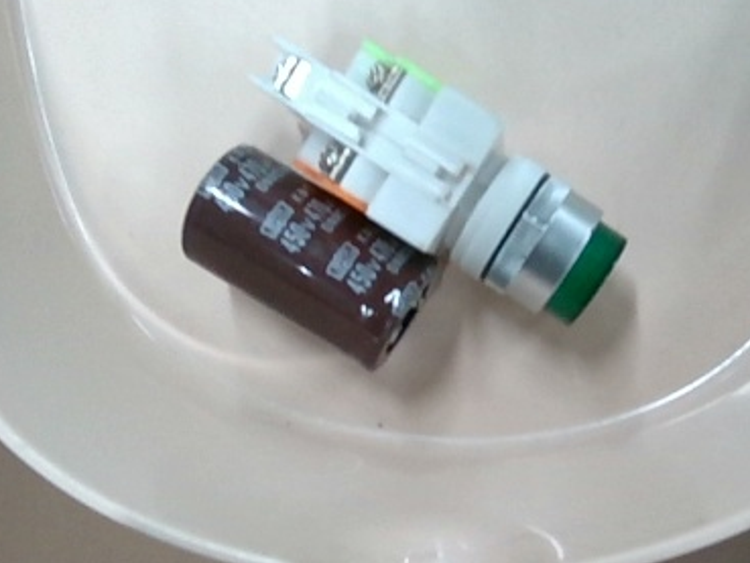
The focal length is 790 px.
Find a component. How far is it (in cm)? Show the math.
Location: (399, 145)
Opposite edges: (277, 63), (601, 279)
Size in pixels = √((601 - 277)² + (279 - 63)²) = 389 px
True size ≈ 9.7 cm
Depth = focal length × true size / size in pixels = 790 × 9.7 / 389 = 19.7 cm
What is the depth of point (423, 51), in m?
0.206
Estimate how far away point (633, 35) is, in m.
0.203
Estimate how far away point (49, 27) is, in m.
0.203
